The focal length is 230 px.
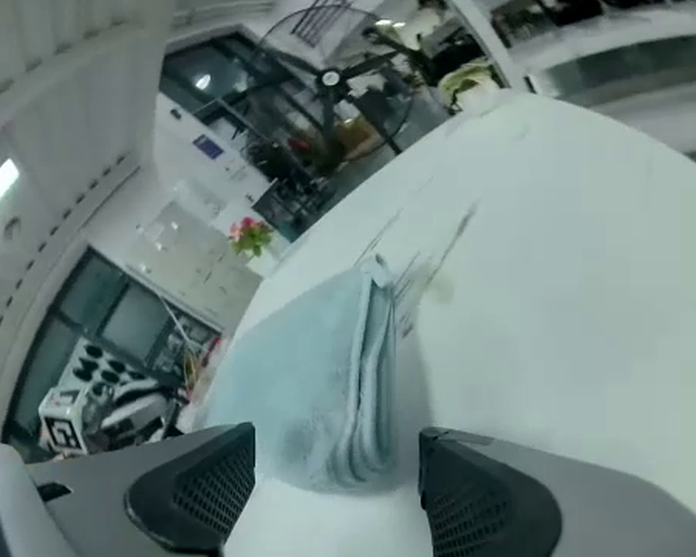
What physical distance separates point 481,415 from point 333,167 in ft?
17.187

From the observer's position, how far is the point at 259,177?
3.547 metres

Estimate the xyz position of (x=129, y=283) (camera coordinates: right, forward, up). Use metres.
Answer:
(-2.818, 2.344, 0.036)

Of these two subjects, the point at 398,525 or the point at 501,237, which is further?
the point at 501,237

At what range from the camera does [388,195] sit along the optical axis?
0.338 m

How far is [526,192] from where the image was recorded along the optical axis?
0.147 m

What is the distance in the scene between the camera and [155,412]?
8.57 inches

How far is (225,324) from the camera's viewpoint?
240.7 cm

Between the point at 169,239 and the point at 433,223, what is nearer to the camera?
the point at 433,223

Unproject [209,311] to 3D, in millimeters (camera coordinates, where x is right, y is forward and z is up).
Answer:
(-1537, 2333, -334)

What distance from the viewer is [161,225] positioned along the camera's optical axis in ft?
7.128

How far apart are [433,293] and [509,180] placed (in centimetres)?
11.9

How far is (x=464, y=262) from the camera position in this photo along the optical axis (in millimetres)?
151

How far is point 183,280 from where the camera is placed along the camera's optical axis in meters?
2.219

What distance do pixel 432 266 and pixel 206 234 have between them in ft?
9.619

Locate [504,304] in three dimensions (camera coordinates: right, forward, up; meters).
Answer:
(0.083, 0.111, -0.011)

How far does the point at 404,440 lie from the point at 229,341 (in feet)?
9.033

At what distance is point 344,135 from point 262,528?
6157 millimetres

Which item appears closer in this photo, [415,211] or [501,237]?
[501,237]

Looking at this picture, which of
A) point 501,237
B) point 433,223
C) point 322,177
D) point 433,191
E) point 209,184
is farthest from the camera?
point 322,177

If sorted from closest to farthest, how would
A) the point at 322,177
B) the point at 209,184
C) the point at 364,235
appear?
1. the point at 364,235
2. the point at 209,184
3. the point at 322,177

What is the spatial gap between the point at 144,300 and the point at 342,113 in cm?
583.6

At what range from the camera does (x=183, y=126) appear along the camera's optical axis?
2875mm
